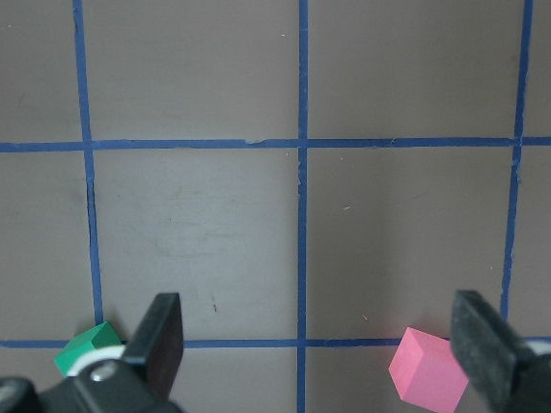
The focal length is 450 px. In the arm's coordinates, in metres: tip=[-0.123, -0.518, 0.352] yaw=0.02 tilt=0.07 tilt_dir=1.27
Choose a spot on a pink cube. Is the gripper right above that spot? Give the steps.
Pink cube: pixel (428, 378)
Where the gripper would land: (294, 183)
Gap right in the picture ≈ 0.139 m
Gap up in the picture ≈ -0.201 m
Picture right, in the arm's axes = (cos(yaw), sin(yaw)) = (cos(0.02), sin(0.02)) = (1.000, 0.020)
Picture up, in the arm's axes = (-sin(yaw), cos(yaw)) = (-0.020, 1.000)
Move = gap right * picture right + gap up * picture up = 0.139 * (1.000, 0.020) + (-0.201) * (-0.020, 1.000) = (0.143, -0.198) m
New position = tip + move = (-0.123, -0.518) + (0.143, -0.198) = (0.020, -0.716) m
Distance to move = sqrt(0.143^2 + (-0.198)^2) = 0.244 m
Lined up (within 0.02 m)? 0.244 >= 0.02, so no
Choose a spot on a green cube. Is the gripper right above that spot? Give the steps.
Green cube: pixel (100, 337)
Where the gripper would land: (294, 183)
Gap right in the picture ≈ -0.217 m
Gap up in the picture ≈ -0.168 m
Picture right, in the arm's axes = (cos(yaw), sin(yaw)) = (cos(0.02), sin(0.02)) = (1.000, 0.020)
Picture up, in the arm's axes = (-sin(yaw), cos(yaw)) = (-0.020, 1.000)
Move = gap right * picture right + gap up * picture up = -0.217 * (1.000, 0.020) + (-0.168) * (-0.020, 1.000) = (-0.214, -0.172) m
New position = tip + move = (-0.123, -0.518) + (-0.214, -0.172) = (-0.337, -0.690) m
Distance to move = sqrt((-0.214)^2 + (-0.172)^2) = 0.275 m
Lined up (within 0.02 m)? 0.275 >= 0.02, so no
